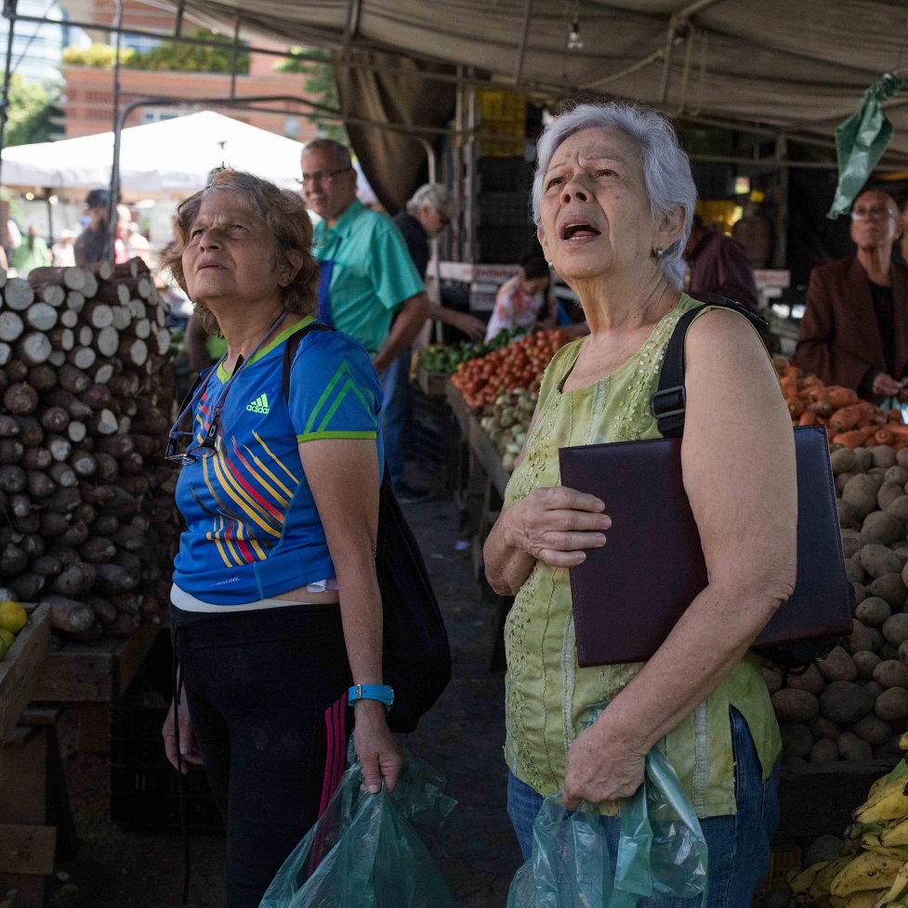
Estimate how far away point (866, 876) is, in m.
1.938
